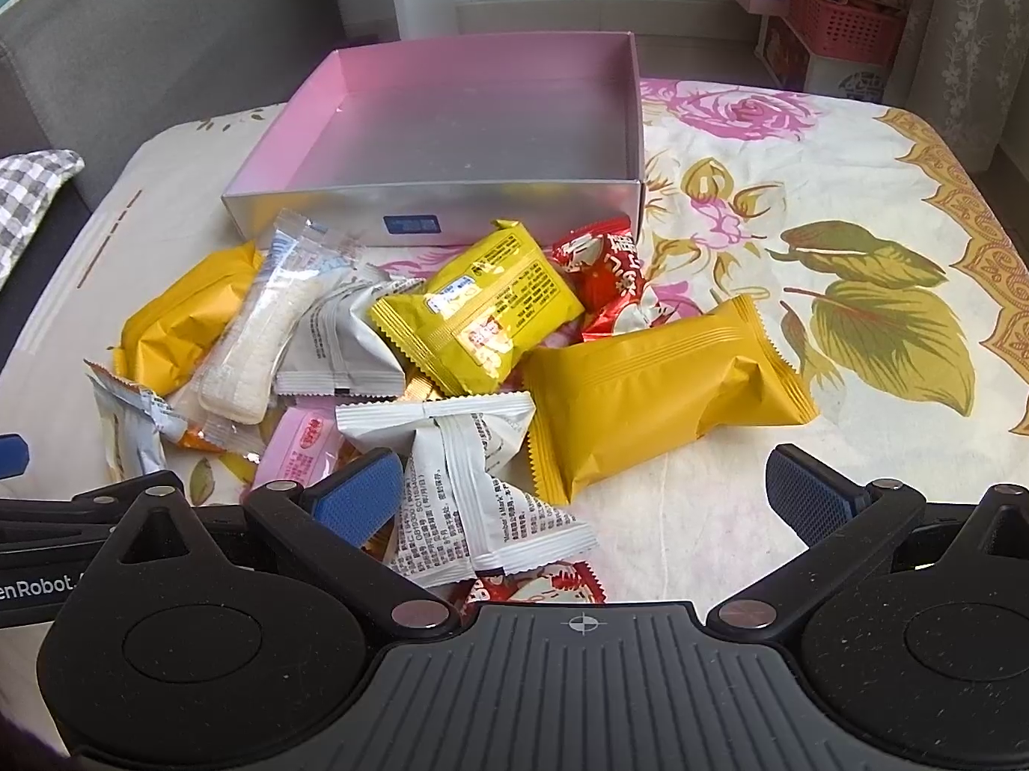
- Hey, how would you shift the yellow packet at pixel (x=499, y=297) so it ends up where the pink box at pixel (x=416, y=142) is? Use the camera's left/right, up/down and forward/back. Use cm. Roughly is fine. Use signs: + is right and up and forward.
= -8, +12, +14
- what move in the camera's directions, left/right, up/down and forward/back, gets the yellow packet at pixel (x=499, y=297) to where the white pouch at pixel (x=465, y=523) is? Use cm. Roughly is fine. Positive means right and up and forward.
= +0, -7, -7
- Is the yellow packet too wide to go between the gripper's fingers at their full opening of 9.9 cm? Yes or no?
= No.
